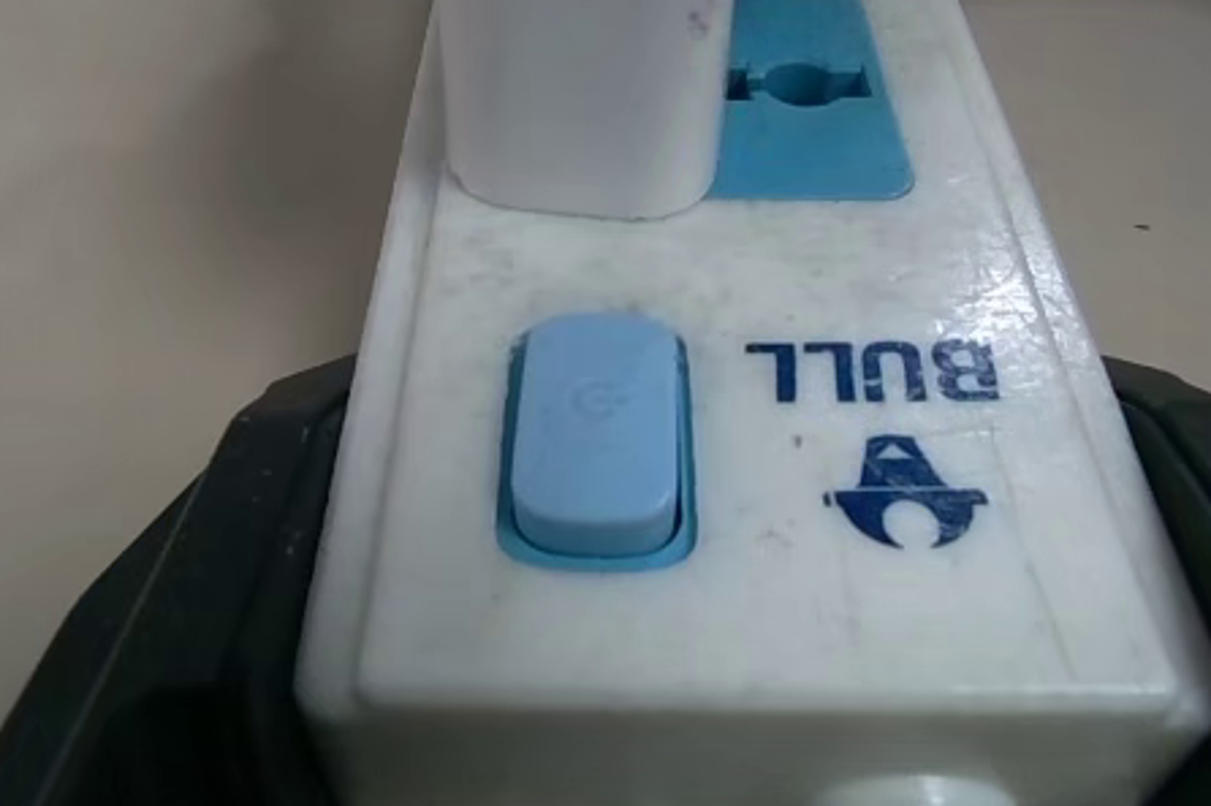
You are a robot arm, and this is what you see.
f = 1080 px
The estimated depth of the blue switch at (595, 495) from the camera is 6.8 cm.
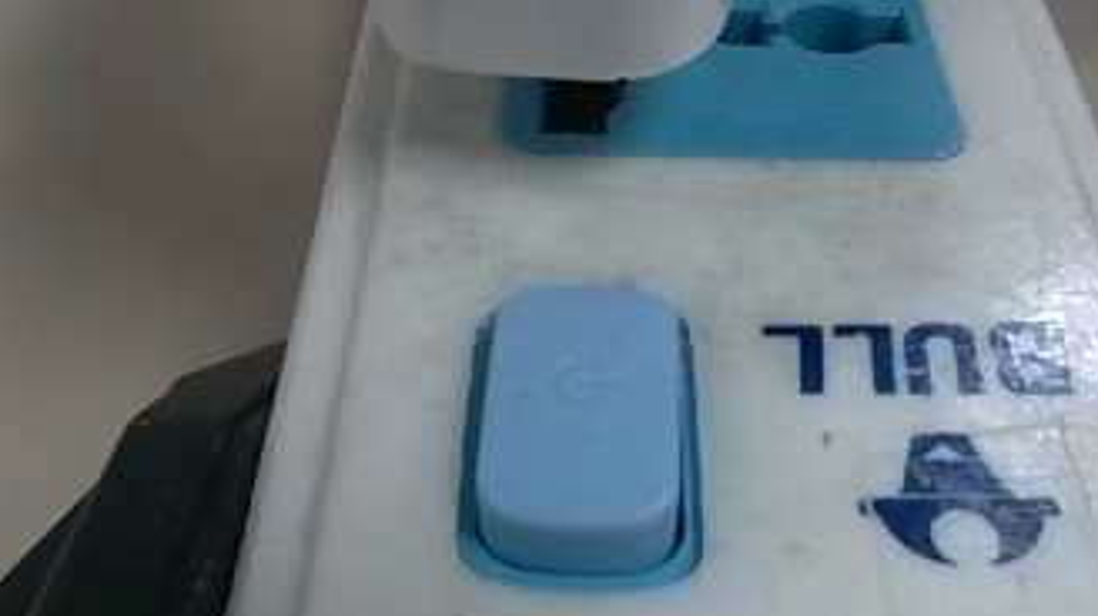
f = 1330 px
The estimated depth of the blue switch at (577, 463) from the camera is 7.0 cm.
